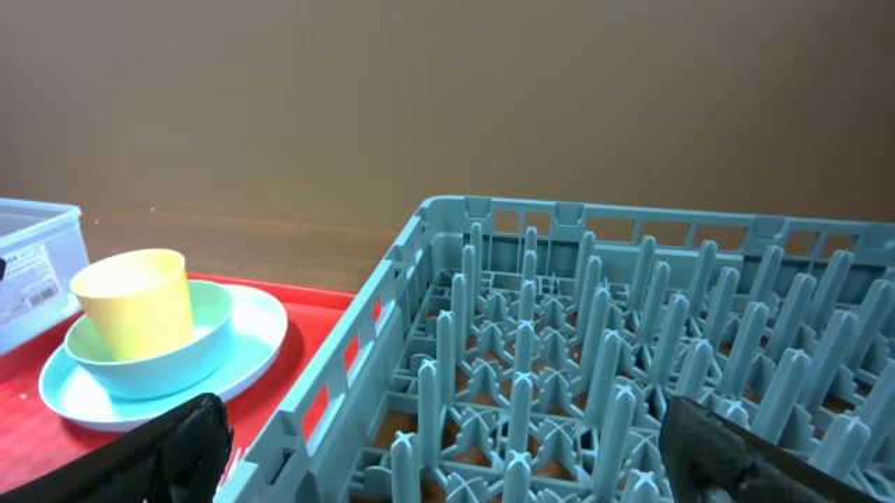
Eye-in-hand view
I want to add a text label beside the yellow cup at (132, 291) on its side away from the gripper. Should it go to the left or right of the yellow cup at (132, 291)? left
Quick one, camera's view: which side of the yellow cup at (132, 291) is closer to the gripper, left or right? right
If this photo were printed on thin paper and viewed from the back against a light, which side would the red tray at (45, 440) be on, right or left? right
